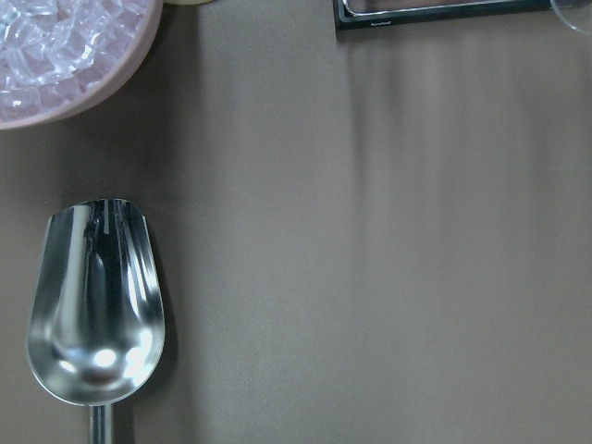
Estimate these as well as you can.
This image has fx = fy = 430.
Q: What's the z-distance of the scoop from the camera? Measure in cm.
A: 31.5
